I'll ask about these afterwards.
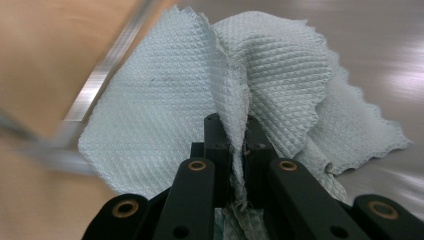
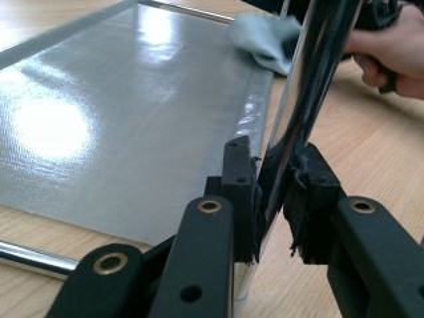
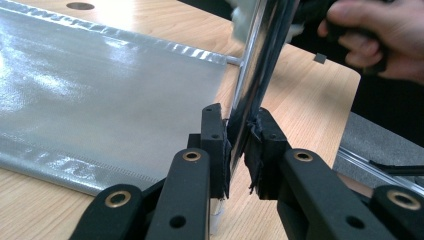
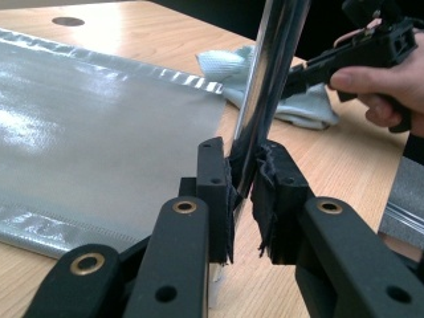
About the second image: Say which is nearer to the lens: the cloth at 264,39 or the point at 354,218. The point at 354,218 is closest.
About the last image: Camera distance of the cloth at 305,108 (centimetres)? Somewhere near 31.4 cm.
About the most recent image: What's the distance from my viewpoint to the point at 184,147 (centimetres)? Roughly 25.6 cm.
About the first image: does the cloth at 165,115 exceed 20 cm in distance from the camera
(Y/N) N
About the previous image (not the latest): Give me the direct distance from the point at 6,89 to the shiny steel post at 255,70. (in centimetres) Around 25.8 cm.
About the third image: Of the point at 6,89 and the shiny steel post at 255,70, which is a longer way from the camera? The point at 6,89, I'd say.
